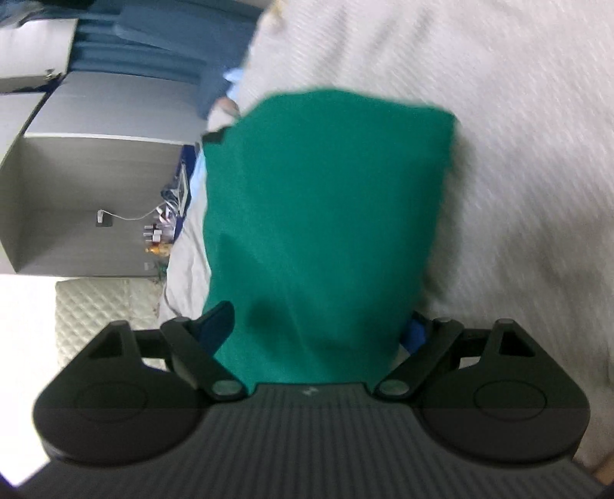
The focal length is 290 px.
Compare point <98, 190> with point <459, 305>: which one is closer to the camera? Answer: Pretty sure it's point <459, 305>.
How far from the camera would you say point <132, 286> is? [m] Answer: Its depth is about 1.035 m.
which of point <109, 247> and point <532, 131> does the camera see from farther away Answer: Point <109, 247> is further away.
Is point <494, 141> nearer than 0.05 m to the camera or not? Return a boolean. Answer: False
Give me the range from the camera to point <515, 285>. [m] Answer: 0.098 m from the camera.
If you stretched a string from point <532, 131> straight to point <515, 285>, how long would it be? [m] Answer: roughly 0.065 m
